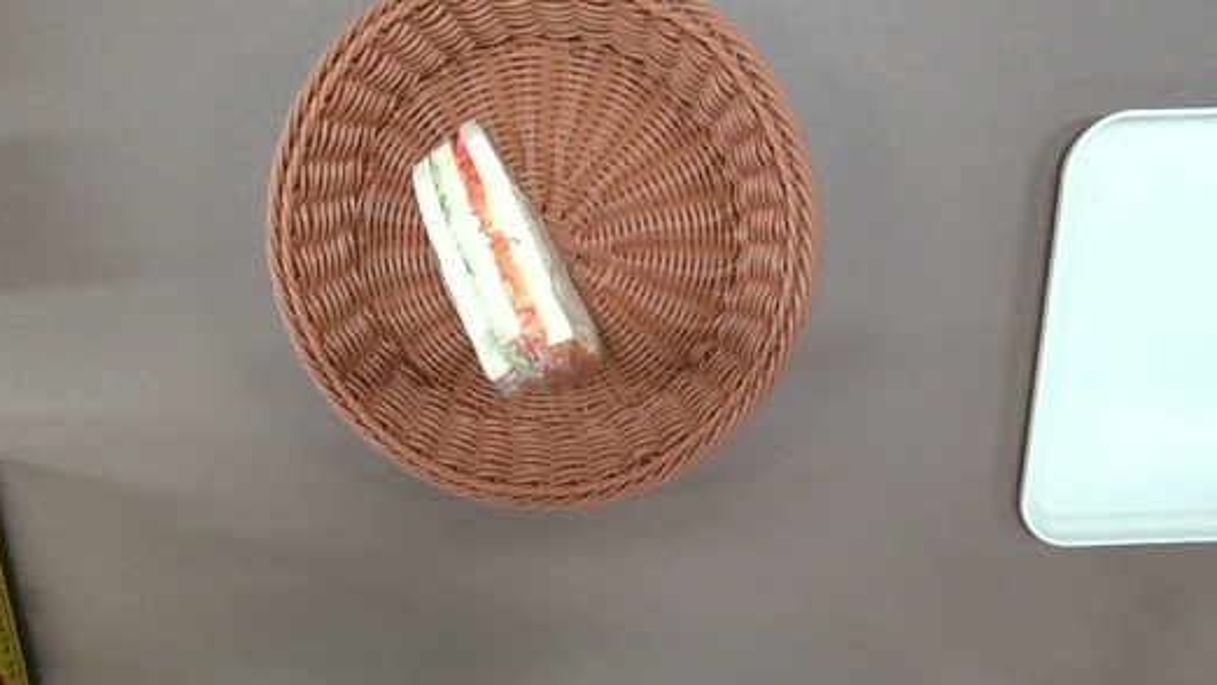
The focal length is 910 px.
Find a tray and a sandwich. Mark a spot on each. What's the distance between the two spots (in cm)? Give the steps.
Tray: pixel (1194, 332), depth ≈ 54.8 cm
Sandwich: pixel (507, 262), depth ≈ 44.0 cm
Difference across the image ≈ 40.9 cm
Depth difference = 54.8 - 44.0 = 10.8 cm
Total distance = √(difference across the image² + depth difference²) = √(40.9² + 10.8²) = 42.3 cm
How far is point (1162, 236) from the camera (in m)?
0.529
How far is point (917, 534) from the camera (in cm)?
59.2
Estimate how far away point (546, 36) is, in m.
0.485
